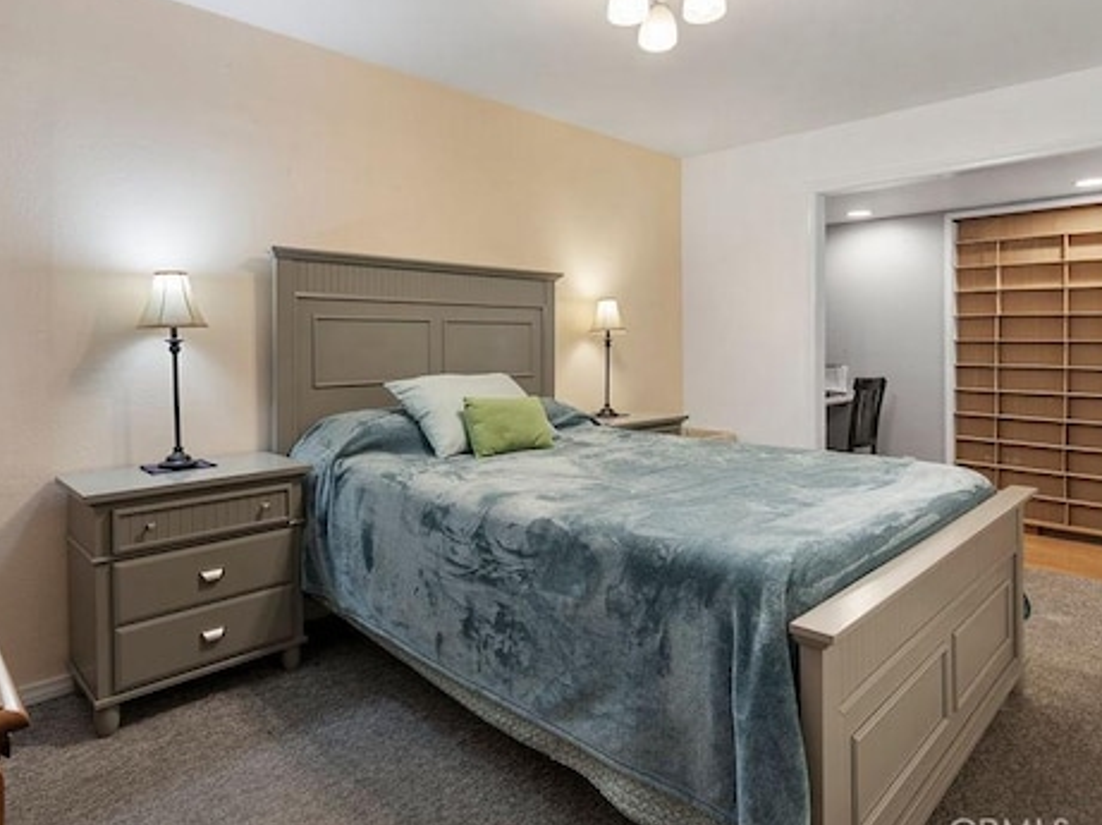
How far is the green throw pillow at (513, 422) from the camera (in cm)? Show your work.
Edges: (463, 426), (552, 426)
Physical size ≈ 35.9 cm
Apparent size = 552 - 463 = 89 px
Focal length ≈ 710 px
Distance from the camera = focal length · physical size / apparent size = 710 · 35.9 / 89 = 286.4 cm
